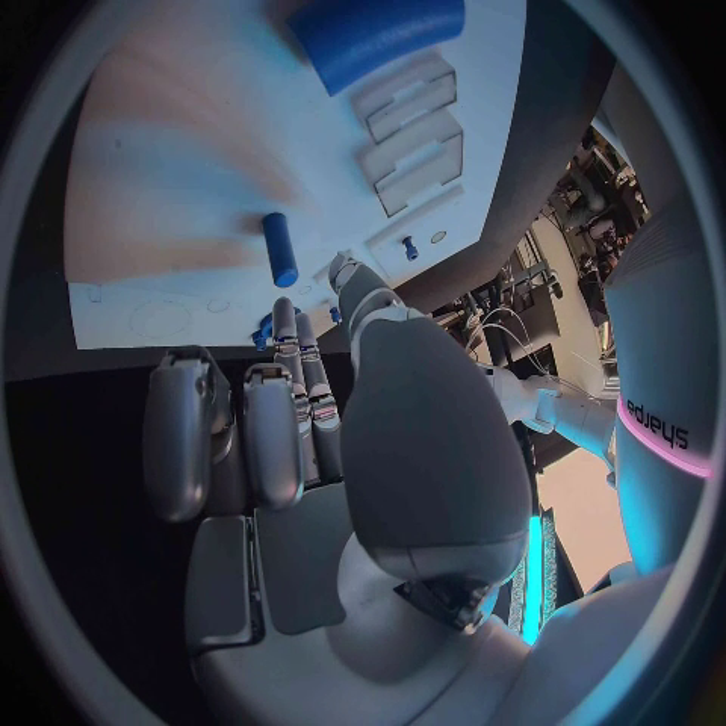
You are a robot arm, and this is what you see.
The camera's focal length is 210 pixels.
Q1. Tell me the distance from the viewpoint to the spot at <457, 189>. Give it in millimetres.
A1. Roughly 158 millimetres.

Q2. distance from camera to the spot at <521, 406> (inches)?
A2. Looks like 14.5 inches.

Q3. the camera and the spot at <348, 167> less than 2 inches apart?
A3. no

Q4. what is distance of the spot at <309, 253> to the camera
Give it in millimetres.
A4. I'd estimate 175 millimetres.

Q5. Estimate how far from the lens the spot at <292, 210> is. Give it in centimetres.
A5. 12.5 centimetres, roughly.

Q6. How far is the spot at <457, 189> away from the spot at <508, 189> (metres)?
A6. ~0.103 metres

